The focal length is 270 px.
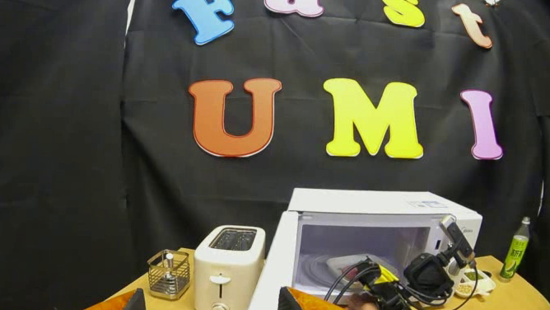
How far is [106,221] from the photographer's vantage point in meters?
0.727

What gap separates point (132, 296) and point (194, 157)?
76.6 cm

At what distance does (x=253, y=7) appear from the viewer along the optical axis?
0.897 m

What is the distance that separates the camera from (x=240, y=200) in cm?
83.9

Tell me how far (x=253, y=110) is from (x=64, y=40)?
2.362ft

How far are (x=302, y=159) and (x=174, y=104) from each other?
486 mm

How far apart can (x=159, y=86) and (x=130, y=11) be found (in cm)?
46.5

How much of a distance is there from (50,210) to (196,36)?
2.840 feet

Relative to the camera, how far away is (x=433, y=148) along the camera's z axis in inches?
31.40

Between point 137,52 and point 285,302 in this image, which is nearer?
point 285,302

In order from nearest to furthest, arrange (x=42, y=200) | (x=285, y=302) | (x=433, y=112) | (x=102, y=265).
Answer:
1. (x=285, y=302)
2. (x=42, y=200)
3. (x=102, y=265)
4. (x=433, y=112)

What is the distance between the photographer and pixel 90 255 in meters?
0.652

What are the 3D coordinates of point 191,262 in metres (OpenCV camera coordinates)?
(-0.222, 0.337, 0.643)

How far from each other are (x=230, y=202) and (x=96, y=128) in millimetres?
536

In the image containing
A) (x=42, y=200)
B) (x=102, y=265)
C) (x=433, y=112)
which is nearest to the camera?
(x=42, y=200)

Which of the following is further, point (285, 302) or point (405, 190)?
point (405, 190)

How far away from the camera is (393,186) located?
2.669 ft

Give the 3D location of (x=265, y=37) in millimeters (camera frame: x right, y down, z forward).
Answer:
(-14, -492, 889)

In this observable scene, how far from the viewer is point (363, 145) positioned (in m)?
0.842

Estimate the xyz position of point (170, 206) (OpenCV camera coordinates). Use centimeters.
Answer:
(-36.0, 20.2, 84.9)

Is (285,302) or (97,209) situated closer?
(285,302)

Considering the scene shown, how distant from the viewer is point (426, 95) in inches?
32.30

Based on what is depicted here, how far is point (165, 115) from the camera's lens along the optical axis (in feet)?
2.773
